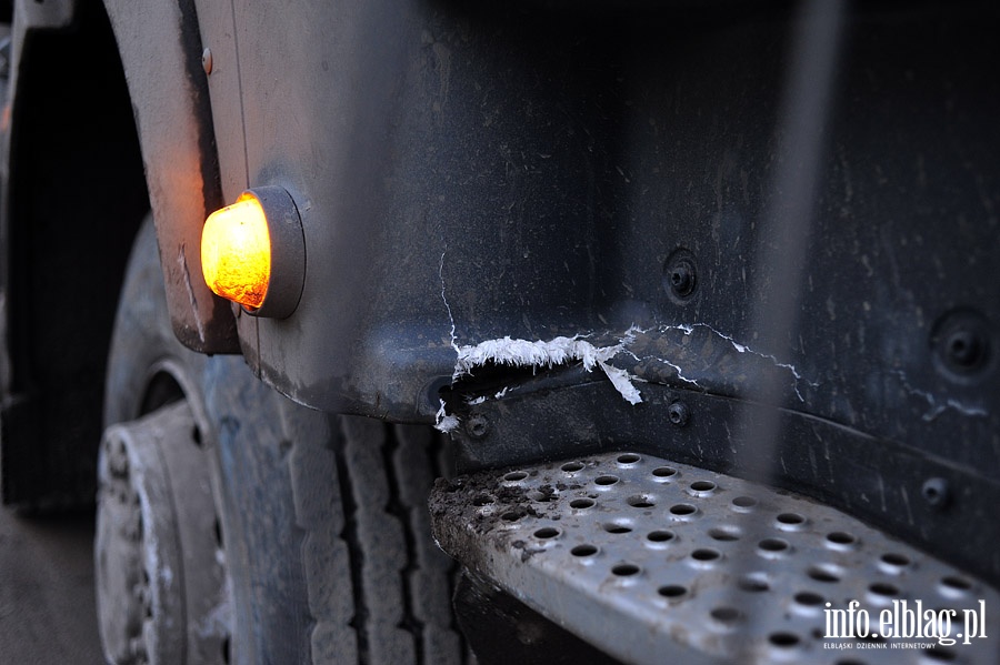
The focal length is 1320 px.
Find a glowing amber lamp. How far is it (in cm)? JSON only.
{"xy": [238, 252], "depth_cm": 100.4}
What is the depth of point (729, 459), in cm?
97.7
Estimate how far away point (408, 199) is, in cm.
97.1
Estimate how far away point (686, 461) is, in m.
1.00
